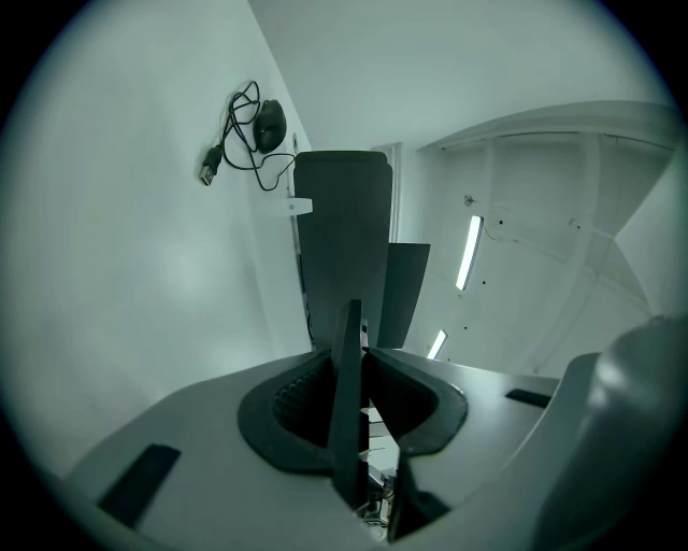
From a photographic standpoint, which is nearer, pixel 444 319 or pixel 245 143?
pixel 245 143

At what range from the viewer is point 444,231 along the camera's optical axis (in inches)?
121.32

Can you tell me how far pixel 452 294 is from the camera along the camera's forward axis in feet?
10.236

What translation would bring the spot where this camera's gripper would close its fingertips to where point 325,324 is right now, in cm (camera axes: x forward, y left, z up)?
(43.4, 8.2, -12.8)

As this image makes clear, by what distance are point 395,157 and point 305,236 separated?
122.74 inches

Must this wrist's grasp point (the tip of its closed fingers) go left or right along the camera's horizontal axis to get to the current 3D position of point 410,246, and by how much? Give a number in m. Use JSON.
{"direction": "right", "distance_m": 0.227}

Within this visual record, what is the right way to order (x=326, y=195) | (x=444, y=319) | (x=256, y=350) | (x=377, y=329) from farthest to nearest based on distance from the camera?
1. (x=444, y=319)
2. (x=377, y=329)
3. (x=326, y=195)
4. (x=256, y=350)

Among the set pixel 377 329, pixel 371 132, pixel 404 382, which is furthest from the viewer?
pixel 371 132

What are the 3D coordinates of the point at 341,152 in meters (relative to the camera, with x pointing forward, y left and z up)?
(0.344, 0.013, 0.293)

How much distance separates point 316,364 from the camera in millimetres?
76

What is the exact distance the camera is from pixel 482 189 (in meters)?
2.072

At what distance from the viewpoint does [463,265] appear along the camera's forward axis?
2.287m

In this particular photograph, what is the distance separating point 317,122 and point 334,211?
2135mm

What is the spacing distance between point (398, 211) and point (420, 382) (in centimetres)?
325.5

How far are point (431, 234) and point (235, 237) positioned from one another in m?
3.777

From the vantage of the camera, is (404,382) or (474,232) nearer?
(404,382)

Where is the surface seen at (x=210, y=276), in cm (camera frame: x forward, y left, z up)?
(11.5, 11.7, -0.3)

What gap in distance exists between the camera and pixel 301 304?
481 millimetres

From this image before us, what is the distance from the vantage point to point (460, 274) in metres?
2.374

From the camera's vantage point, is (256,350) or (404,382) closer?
(404,382)

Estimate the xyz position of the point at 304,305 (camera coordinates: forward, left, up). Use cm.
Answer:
(52.8, 14.0, -11.1)

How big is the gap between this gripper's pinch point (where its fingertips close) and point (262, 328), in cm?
16.7

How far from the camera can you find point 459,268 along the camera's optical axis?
286.7 cm

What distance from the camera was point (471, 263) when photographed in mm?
2160

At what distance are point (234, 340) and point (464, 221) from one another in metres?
3.507

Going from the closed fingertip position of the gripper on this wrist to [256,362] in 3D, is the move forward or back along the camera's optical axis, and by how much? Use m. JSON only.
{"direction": "forward", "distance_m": 0.069}

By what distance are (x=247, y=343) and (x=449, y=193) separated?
148.34 inches
